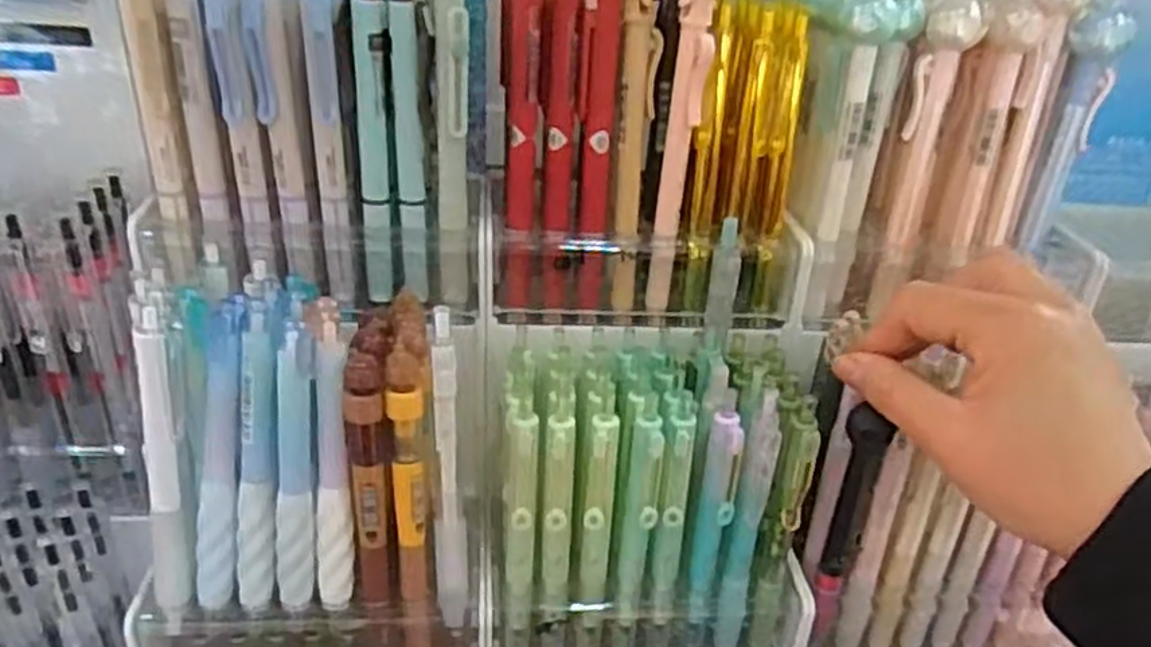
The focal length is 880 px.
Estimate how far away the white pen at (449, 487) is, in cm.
34.4
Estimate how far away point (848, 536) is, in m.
0.370
